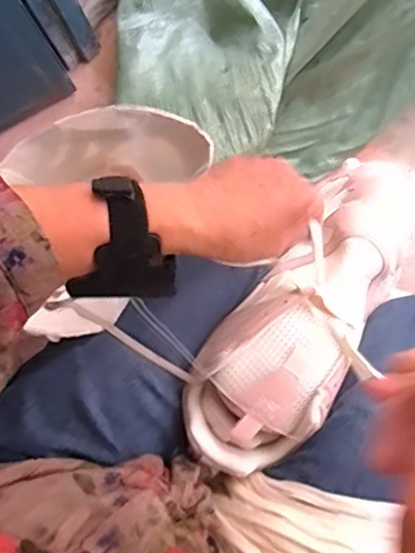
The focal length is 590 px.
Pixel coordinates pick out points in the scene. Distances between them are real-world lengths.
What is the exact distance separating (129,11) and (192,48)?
0.442 feet

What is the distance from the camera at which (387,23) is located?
31.98 inches

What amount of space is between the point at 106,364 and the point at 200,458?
100mm

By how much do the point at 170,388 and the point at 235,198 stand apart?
0.601ft

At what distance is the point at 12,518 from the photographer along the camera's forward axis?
36.0cm

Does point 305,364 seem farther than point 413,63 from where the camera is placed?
No

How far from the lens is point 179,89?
3.065ft

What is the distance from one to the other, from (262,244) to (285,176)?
1.78 inches

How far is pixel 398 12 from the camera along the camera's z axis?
0.802 meters

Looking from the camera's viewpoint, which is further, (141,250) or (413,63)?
(413,63)

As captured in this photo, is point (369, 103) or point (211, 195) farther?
point (369, 103)

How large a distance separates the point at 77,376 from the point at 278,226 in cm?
19.9

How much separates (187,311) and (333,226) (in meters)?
0.136

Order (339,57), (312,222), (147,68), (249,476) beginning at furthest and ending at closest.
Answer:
1. (147,68)
2. (339,57)
3. (249,476)
4. (312,222)

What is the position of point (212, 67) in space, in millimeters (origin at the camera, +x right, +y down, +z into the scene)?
(8, -341, 934)

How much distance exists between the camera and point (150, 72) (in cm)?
95.1

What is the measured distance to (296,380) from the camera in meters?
0.441

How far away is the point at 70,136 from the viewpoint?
0.463m

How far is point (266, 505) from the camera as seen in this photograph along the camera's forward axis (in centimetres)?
43.6

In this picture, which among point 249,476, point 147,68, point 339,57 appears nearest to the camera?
point 249,476

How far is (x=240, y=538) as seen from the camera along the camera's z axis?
17.10 inches

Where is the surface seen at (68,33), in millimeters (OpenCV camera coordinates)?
(-229, -405, 968)

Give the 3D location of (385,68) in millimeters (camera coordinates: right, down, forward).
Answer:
(281, -329, 887)
